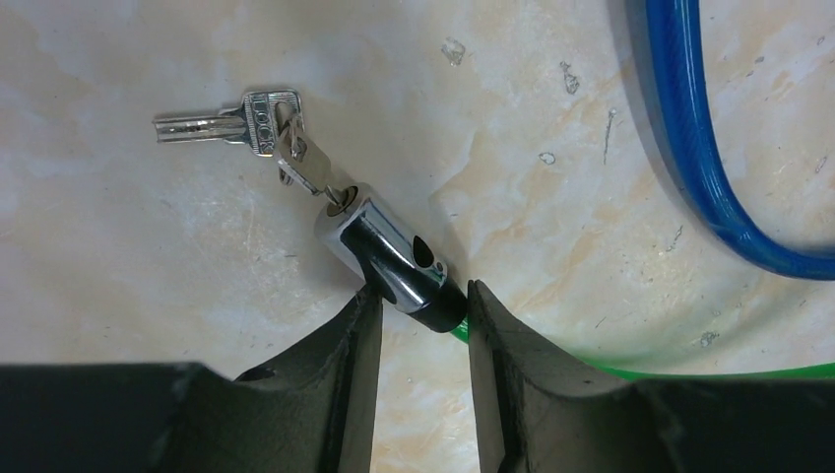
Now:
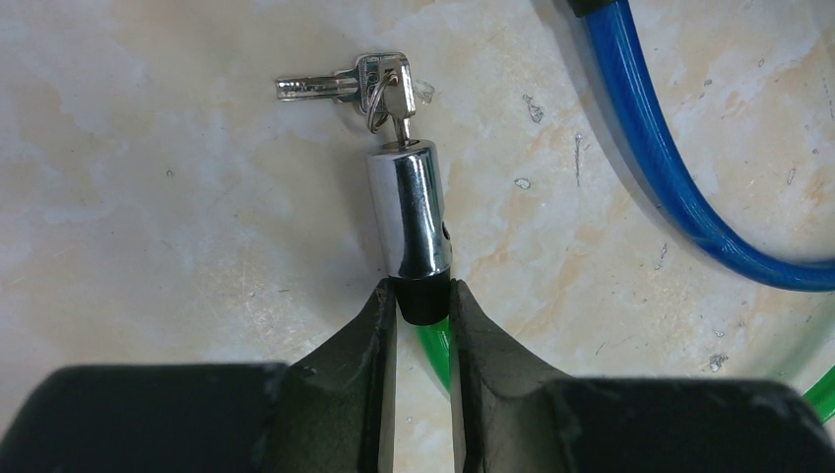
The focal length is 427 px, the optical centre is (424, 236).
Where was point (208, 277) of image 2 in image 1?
[211, 239]
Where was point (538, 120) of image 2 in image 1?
[572, 91]
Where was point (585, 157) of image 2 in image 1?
[616, 133]
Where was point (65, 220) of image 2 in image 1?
[52, 172]
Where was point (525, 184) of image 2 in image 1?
[550, 159]
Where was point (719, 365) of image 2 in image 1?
[709, 341]
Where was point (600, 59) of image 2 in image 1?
[652, 30]
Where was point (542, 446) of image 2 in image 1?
on the gripper
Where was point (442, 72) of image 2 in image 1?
[476, 30]
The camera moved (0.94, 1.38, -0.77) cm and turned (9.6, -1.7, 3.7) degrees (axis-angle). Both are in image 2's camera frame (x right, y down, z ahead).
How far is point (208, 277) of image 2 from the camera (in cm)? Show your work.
In image 1: (211, 239)
Lens distortion: small
With the camera's turn undone = (211, 239) rotated by (-9.6, 1.7, -3.7) degrees = (226, 324)
Disparity in y = 324 - 277 = 47 px
Pixels from centre = 324 - 236 = 88 px
Depth = (focal length * move down - pixels from centre * move ahead) / disparity = (427 * 1.38 - 88 * (-0.77)) / 47 = (589.26 - (-67.76)) / 47 = 657.02 / 47 = 14.0 cm
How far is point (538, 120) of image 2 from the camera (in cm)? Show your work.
In image 1: (572, 91)
Lens distortion: small
With the camera's turn undone = (572, 91) rotated by (-9.6, 1.7, -3.7) degrees = (573, 157)
Disparity in y = 157 - 120 = 37 px
Pixels from centre = 157 - 236 = -79 px
Depth = (focal length * move down - pixels from centre * move ahead) / disparity = (427 * 1.38 - (-79) * (-0.77)) / 37 = (589.26 - 60.83) / 37 = 528.43 / 37 = 14.3 cm
